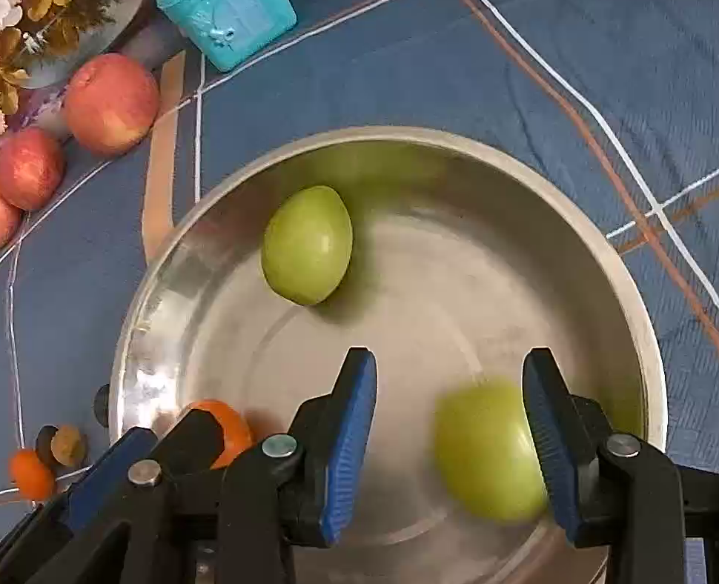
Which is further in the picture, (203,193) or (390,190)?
(203,193)

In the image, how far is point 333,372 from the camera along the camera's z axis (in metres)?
0.20

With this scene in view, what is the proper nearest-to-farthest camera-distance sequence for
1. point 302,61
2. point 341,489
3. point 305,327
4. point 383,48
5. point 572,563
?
1. point 341,489
2. point 572,563
3. point 305,327
4. point 383,48
5. point 302,61

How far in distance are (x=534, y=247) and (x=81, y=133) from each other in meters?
0.32

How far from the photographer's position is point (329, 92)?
243 millimetres

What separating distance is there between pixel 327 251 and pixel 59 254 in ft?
0.85

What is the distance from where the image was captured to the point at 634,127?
0.553ft

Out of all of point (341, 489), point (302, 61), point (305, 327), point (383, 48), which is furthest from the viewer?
point (302, 61)

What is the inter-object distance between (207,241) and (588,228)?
17.2 centimetres

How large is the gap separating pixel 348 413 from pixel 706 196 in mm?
172

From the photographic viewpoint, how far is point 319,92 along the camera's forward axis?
245mm

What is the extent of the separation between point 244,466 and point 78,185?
354 millimetres

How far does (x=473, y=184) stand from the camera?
6.82 inches

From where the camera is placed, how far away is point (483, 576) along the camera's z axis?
14.6 centimetres

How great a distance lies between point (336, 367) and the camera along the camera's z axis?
19.8cm

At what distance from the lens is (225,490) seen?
7.1 centimetres

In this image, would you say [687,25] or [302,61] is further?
[302,61]

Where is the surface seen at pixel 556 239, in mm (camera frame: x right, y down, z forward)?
(70, -18, 152)

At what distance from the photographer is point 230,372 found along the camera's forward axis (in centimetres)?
21.6

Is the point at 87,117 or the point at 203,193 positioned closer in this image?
the point at 203,193

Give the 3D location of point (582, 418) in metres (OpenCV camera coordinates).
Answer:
(0.043, 0.027, 0.081)

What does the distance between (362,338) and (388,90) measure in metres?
0.13

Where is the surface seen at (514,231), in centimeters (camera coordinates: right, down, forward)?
(6.0, -2.3, 16.8)
